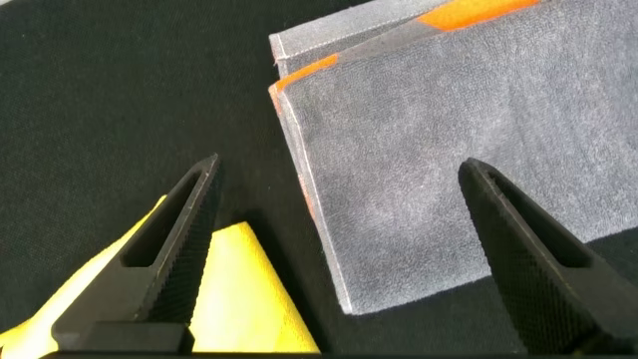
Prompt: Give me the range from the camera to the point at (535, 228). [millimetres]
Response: 87

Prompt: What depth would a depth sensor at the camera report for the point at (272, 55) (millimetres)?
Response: 231

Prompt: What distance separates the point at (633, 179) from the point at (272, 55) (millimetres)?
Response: 260

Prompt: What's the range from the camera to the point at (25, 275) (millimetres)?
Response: 230

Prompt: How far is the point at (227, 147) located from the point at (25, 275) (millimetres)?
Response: 174

